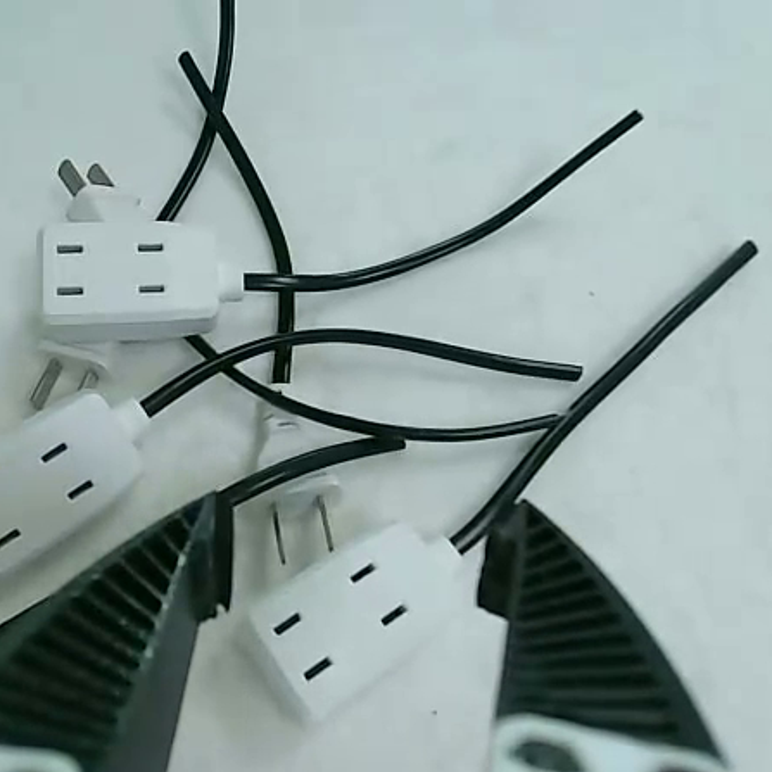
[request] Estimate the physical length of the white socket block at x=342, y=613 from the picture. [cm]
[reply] 5.7 centimeters.
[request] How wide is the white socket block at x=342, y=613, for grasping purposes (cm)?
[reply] 3.0 centimeters.
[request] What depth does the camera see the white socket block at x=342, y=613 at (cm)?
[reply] 18.3 centimeters.
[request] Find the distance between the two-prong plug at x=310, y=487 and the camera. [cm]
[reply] 20.5 centimeters.
